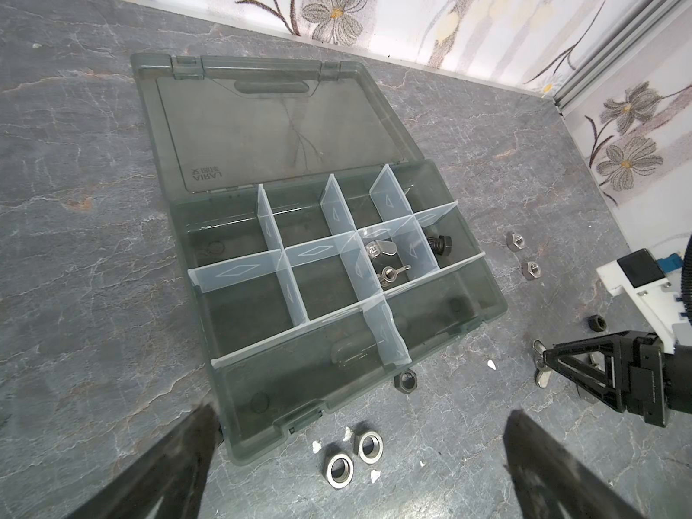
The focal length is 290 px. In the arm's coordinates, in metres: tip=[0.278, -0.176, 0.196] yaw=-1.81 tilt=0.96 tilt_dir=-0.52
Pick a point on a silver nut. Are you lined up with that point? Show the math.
Silver nut: at (530, 267)
Going straight down, the gripper lands at: (279, 410)
Offset right in the image ≈ 0.338 m
Offset up in the image ≈ 0.169 m
Image right, in the arm's axes = (cos(yaw), sin(yaw)) = (cos(-1.81), sin(-1.81)) = (-0.237, -0.972)
Image up, in the arm's axes = (-sin(yaw), cos(yaw)) = (0.972, -0.237)
Move = offset right × image right + offset up × image up = 0.338 × (-0.237, -0.972) + 0.169 × (0.972, -0.237) = (0.084, -0.369) m
Target = tip + move = (0.278, -0.176) + (0.084, -0.369) = (0.362, -0.545) m
Length of the move = √(0.084² + (-0.369)²) = 0.378 m
Lined up (within 0.02 m)? 0.378 ≥ 0.02, so no
